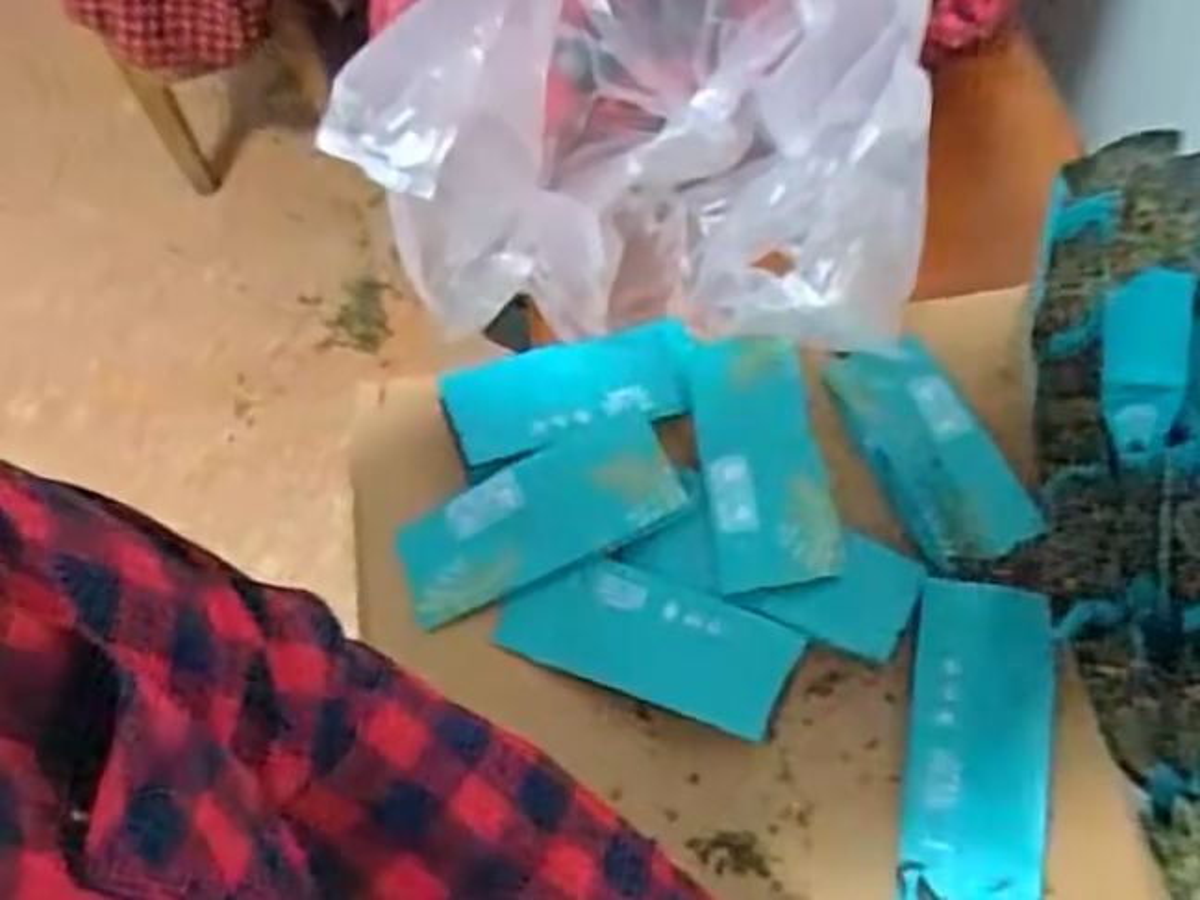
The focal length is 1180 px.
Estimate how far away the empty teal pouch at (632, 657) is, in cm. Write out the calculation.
Opposite edges: (511, 596), (781, 695)
Actual size: about 12.5 cm
Size in pixels = sqrt((781 - 511)^2 + (695 - 596)^2) = 288 px
Distance from the camera = focal length * actual size / size in pixels = 1180 * 12.5 / 288 = 51.2 cm
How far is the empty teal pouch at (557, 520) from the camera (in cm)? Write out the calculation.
Opposite edges: (405, 580), (668, 457)
Actual size: about 13.4 cm
Size in pixels = sqrt((668 - 405)^2 + (580 - 457)^2) = 290 px
Distance from the camera = focal length * actual size / size in pixels = 1180 * 13.4 / 290 = 54.5 cm
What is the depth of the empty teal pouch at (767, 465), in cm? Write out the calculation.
Opposite edges: (743, 339), (785, 586)
Actual size: about 11.6 cm
Size in pixels = sqrt((785 - 743)^2 + (586 - 339)^2) = 251 px
Distance from the camera = focal length * actual size / size in pixels = 1180 * 11.6 / 251 = 54.5 cm
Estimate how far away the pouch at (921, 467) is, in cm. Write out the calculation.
Opposite edges: (864, 351), (997, 558)
Actual size: about 11.5 cm
Size in pixels = sqrt((997 - 864)^2 + (558 - 351)^2) = 246 px
Distance from the camera = focal length * actual size / size in pixels = 1180 * 11.5 / 246 = 55.2 cm
